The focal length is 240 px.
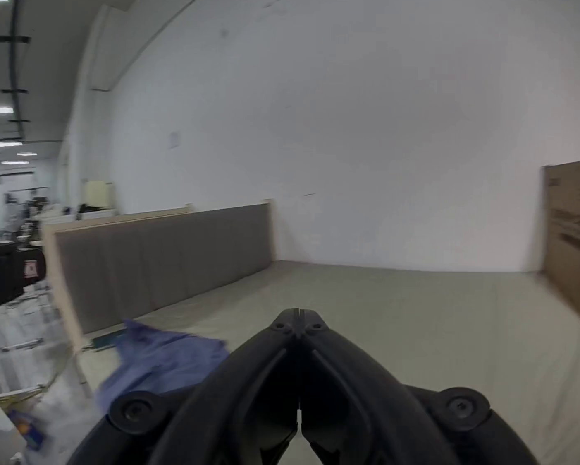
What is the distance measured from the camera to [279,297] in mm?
917

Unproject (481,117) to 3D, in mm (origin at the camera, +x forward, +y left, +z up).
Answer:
(746, -875, 505)

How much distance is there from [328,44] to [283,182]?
89.4cm

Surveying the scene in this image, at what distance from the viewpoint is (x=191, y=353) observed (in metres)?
0.547

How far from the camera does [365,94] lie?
1031mm

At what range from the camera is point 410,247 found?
105.5cm

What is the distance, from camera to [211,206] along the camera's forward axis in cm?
178.8

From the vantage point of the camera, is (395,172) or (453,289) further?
(395,172)

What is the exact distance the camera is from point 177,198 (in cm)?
205.1

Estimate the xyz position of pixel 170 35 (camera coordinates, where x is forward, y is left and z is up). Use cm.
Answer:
(189.7, 146.3, 230.2)

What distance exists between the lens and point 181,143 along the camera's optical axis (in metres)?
1.894

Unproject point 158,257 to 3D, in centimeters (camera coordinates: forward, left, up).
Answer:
(81.6, 50.6, -10.3)

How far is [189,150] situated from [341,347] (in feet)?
6.882

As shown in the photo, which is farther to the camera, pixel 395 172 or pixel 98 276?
pixel 395 172

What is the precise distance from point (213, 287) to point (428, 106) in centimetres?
132.9

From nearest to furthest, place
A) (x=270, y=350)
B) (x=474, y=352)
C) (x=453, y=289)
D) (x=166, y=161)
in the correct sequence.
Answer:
1. (x=270, y=350)
2. (x=474, y=352)
3. (x=453, y=289)
4. (x=166, y=161)

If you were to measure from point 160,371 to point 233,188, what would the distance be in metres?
1.337

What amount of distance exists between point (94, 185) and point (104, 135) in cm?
115.8

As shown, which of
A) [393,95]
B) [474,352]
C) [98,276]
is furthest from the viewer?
[393,95]

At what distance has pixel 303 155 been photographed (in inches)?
50.85

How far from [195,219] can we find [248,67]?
119.4 centimetres

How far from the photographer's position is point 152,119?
217.7cm
